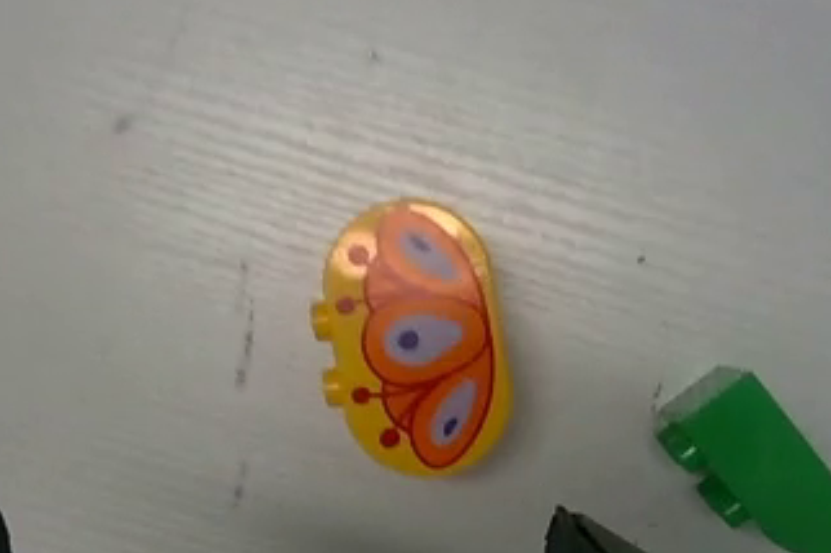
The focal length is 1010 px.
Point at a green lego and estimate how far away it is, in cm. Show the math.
Pixel: (721, 430)
Endpoints: (723, 515), (808, 448)
Apparent size = √((808 - 723)² + (515 - 448)²) = 108 px
Actual size ≈ 2.5 cm
Depth = focal length × actual size / apparent size = 1010 × 2.5 / 108 = 23.4 cm
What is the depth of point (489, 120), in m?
0.257
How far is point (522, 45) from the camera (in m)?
0.254
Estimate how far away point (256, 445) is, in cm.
27.5
